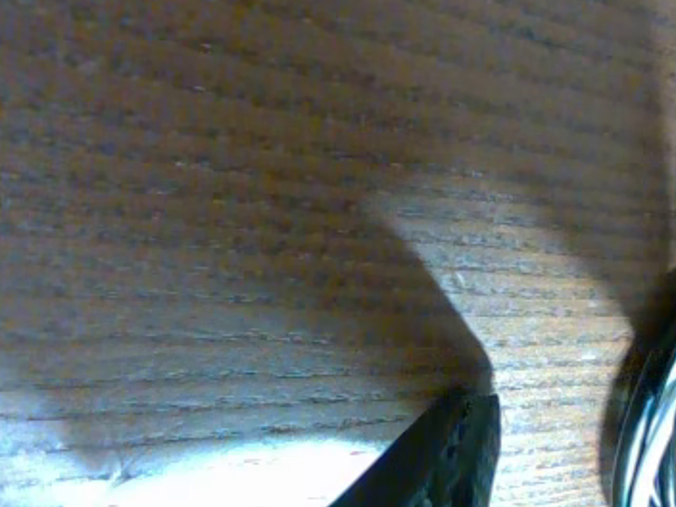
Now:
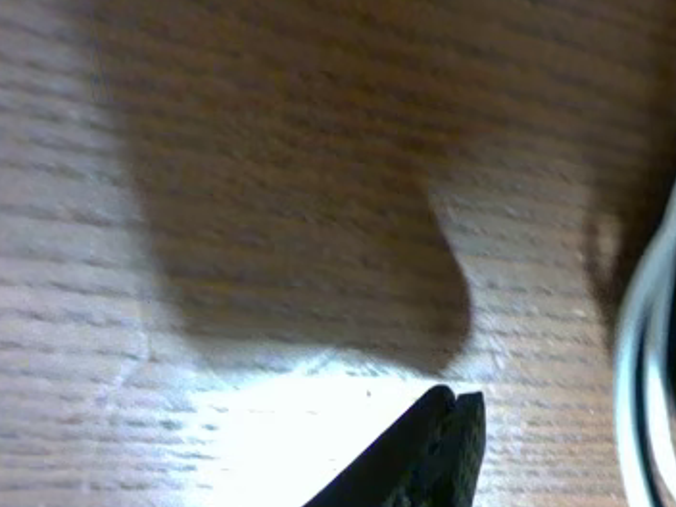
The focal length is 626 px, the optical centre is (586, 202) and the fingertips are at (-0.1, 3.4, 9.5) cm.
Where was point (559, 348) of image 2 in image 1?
[568, 393]
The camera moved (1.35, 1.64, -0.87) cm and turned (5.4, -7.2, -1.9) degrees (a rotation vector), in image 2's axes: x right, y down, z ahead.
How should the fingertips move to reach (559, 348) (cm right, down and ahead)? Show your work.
Match in image 1: (568, 393)
Lens distortion: small
With the camera's turn undone = (568, 393) rotated by (-5.4, 7.2, 1.9) degrees = (640, 461)
Disparity in y = 461 − 348 = 113 px
Pixels from centre = 461 − 202 = 259 px
Depth = (focal length × move down − pixels from centre × move ahead) ÷ disparity = (626 × 1.64 − 259 × (-0.87)) ÷ 113 = (1026.64 − (-225.33)) ÷ 113 = 1251.97 ÷ 113 = 11.1 cm
Right of the camera = (x − centre x) × depth ÷ focal length = (559 − 586) × 11.1 ÷ 626 = -0.5 cm
Down from the camera = (y − centre y) × depth ÷ focal length = (348 − 202) × 11.1 ÷ 626 = 2.6 cm
Offset = (right, down, depth) − fingertips = (-0.5, 2.6, 11.1) − (-0.1, 3.4, 9.5) = (-0.4, -0.8, 1.6) cm
Between the fingers? no
